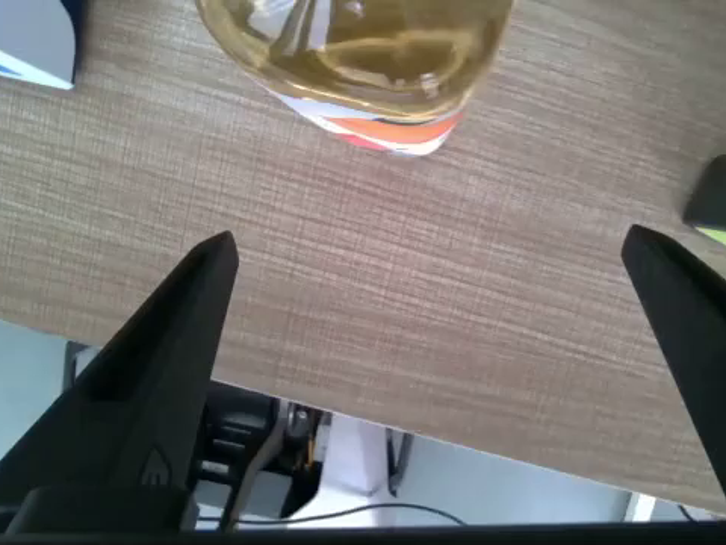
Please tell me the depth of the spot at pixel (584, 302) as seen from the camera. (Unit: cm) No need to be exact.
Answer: Roughly 22 cm.
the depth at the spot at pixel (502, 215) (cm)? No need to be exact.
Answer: Its depth is about 22 cm.
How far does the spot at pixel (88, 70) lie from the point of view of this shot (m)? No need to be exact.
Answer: About 0.23 m from the camera.
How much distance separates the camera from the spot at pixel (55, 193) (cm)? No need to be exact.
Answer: 24 cm or so.
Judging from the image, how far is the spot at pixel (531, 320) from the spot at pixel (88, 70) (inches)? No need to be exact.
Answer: Close to 9 in.
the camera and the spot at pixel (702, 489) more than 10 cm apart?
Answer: yes
